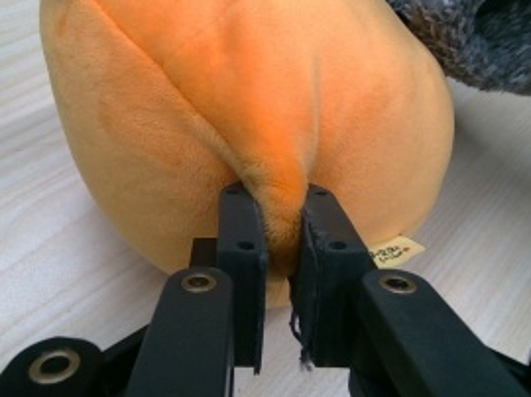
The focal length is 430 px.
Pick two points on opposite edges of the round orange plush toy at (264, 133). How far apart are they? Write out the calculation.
True size: about 11.5 cm
Edge pixels: (65, 133), (453, 133)
Size in the image = 453 - 65 = 388 px
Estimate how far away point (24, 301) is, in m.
0.151
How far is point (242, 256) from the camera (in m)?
0.076
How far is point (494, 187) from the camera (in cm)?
22.6
